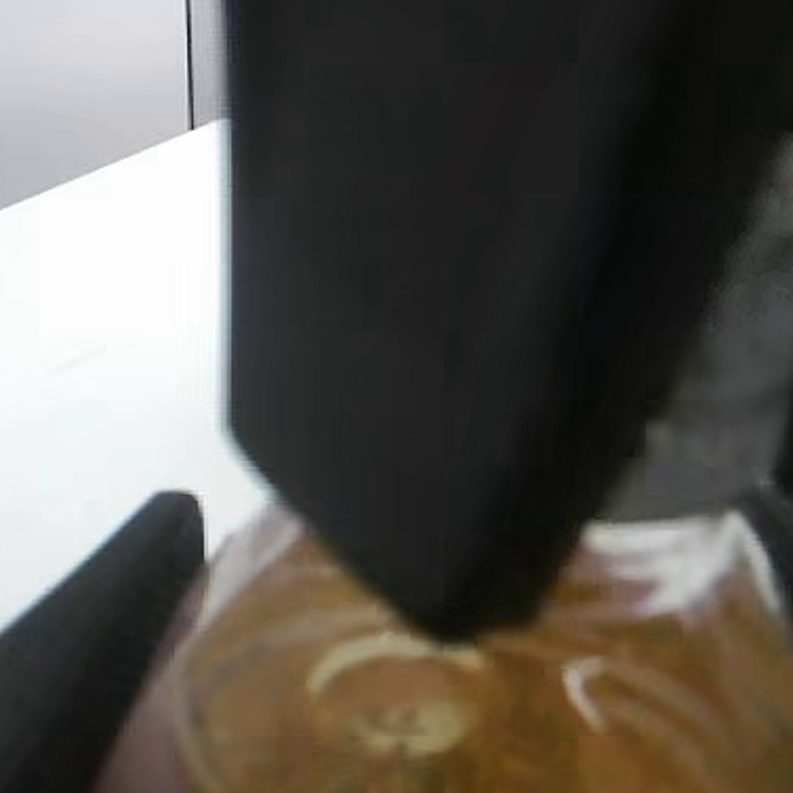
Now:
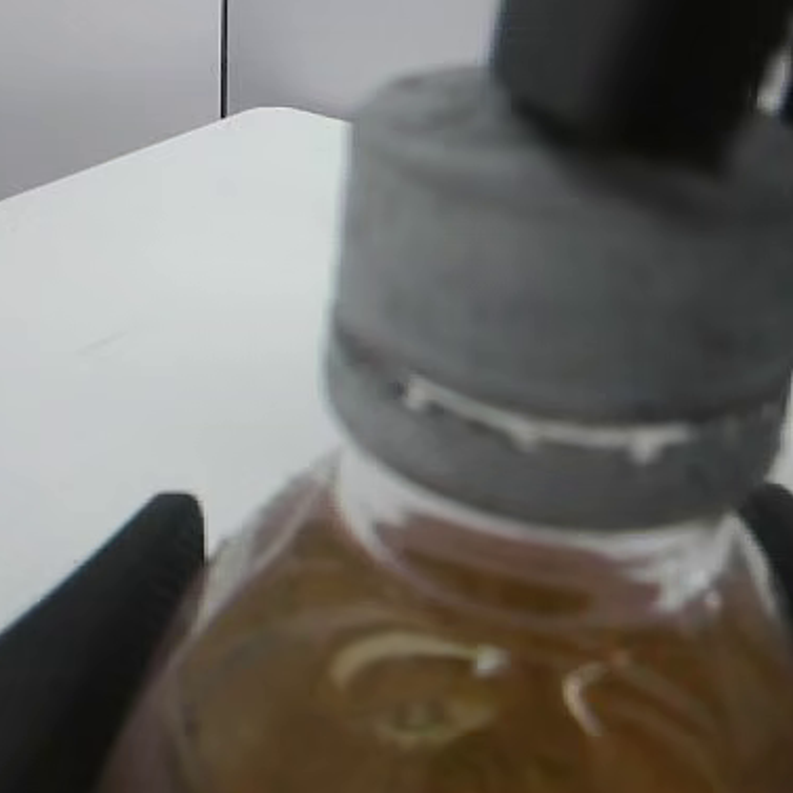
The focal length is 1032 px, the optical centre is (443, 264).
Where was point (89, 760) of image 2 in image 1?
on the gripper
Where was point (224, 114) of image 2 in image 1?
[191, 126]
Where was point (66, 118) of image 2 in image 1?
[38, 133]
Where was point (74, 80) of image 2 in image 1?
[45, 95]
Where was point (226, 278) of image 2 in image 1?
[201, 289]
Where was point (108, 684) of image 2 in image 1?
on the gripper
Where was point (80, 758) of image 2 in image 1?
on the gripper
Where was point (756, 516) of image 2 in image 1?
on the gripper
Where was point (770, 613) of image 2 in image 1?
on the gripper
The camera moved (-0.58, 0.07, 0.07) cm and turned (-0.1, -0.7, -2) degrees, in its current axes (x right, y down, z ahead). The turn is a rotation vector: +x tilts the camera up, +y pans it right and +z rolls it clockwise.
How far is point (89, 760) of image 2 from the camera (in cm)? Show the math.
In image 1: it moves with the camera, so can't triangulate
Depth by eye ≈ 8.6 cm
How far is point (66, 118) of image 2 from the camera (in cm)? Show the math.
In image 1: (38, 133)
Lens distortion: small
Corrected for the turn = (38, 133) rotated by (0.1, 0.7, 2) degrees = (57, 118)
Parallax in x = 57 - 66 = -9 px, too small to triangulate
Depth by eye ≈ 67.9 cm
